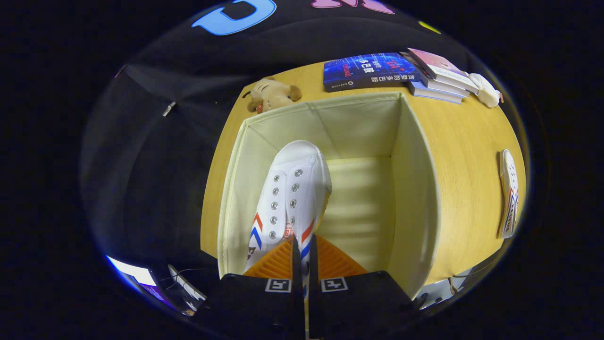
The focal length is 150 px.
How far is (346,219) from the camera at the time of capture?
24.9cm

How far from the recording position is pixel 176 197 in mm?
546

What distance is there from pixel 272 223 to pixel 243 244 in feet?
0.18

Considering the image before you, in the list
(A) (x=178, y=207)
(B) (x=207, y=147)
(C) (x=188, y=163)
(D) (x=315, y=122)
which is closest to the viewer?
(D) (x=315, y=122)

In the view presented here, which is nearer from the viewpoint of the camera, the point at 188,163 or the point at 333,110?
the point at 333,110

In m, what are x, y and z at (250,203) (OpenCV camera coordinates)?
(-0.069, 0.039, 0.181)

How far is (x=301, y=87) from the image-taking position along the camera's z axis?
439 mm

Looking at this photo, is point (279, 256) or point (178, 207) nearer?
point (279, 256)

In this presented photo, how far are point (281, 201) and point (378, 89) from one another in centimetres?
40.8

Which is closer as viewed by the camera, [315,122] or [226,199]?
[226,199]

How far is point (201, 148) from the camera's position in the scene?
0.69 m

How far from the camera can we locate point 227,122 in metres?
0.57

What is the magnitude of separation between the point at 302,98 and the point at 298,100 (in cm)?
1.3

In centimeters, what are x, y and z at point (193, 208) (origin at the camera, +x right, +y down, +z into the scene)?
(-55.9, 18.2, 60.8)

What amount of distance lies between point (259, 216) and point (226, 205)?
0.04 m

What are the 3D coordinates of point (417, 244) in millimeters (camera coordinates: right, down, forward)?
(104, 74, 103)

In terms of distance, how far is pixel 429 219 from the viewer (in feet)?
0.30

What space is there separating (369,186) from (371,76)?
314 mm

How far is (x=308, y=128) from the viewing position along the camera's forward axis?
200mm

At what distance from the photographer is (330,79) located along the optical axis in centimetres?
34.2

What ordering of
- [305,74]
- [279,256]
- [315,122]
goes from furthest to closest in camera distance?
[305,74], [315,122], [279,256]

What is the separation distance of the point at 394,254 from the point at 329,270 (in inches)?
6.70

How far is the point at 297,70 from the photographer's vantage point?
1.656ft
